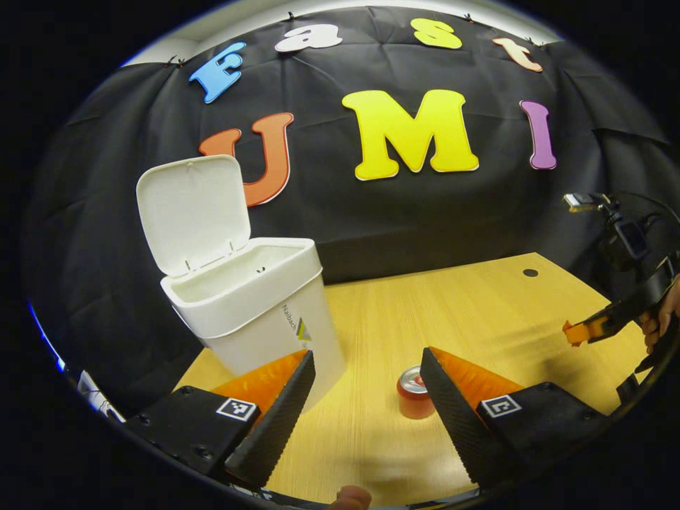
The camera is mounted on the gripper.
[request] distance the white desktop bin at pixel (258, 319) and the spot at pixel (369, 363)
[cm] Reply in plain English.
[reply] Going straight from the white desktop bin at pixel (258, 319) to the spot at pixel (369, 363) covers 27.7 cm.
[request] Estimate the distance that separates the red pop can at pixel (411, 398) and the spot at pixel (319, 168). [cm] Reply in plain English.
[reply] From the red pop can at pixel (411, 398) to the spot at pixel (319, 168) it is 58.2 cm.
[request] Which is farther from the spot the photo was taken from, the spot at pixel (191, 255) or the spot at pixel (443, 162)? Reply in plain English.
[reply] As for the spot at pixel (191, 255) and the spot at pixel (443, 162), the farther away is the spot at pixel (443, 162).
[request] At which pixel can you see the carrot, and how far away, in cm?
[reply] I don't see a carrot.
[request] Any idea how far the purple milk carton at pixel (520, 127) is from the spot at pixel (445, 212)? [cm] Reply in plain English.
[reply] The camera can't see the purple milk carton from here.
